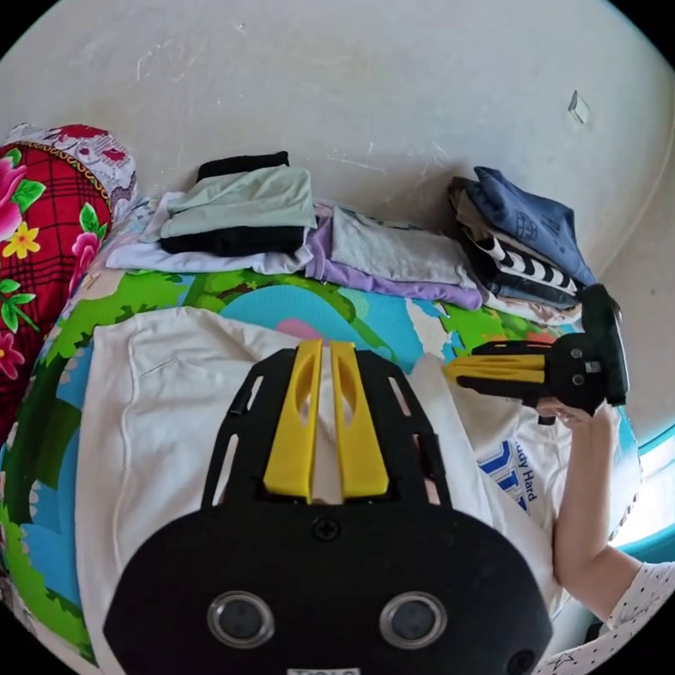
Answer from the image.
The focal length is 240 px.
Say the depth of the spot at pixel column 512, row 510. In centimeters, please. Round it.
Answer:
23
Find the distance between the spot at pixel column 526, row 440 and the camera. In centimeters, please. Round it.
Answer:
31
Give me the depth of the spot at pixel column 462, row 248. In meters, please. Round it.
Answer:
0.58
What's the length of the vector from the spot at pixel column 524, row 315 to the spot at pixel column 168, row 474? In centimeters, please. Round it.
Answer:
81
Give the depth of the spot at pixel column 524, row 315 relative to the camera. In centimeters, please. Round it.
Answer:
56
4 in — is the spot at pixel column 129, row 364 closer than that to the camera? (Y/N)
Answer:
N
